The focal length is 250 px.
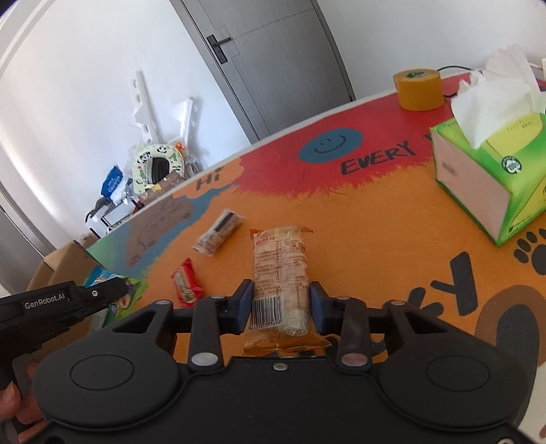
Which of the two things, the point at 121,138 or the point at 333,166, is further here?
the point at 121,138

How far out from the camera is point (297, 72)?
153.8cm

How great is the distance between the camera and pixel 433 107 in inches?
11.76

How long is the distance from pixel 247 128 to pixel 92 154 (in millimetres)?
1321

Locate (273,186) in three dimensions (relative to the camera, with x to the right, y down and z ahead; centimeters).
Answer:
(-0.9, -4.8, 31.8)

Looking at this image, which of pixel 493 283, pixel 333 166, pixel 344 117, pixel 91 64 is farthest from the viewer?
pixel 91 64

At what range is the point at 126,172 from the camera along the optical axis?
4.884 feet

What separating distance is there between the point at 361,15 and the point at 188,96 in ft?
4.024

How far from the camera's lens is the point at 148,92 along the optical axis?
1.440 metres

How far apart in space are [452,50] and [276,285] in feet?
2.872

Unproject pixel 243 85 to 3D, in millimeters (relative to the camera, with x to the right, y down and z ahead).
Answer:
(-256, -959, 1547)

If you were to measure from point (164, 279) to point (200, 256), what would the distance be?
0.186 feet

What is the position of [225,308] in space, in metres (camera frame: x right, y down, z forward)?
(-0.022, 0.034, 0.098)

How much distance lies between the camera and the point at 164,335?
71 millimetres

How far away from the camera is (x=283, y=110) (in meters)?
1.704

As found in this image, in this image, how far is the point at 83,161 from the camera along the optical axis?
64.08 inches

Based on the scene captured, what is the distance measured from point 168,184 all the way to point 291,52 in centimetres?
122.6

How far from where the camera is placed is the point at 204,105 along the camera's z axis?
158.9 centimetres

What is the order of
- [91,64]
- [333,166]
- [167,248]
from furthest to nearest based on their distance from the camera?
[91,64] > [167,248] > [333,166]

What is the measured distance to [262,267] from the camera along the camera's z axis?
0.141 m

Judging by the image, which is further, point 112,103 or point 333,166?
point 112,103

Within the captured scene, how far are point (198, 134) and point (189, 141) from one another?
0.086 metres

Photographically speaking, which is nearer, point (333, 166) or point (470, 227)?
point (470, 227)
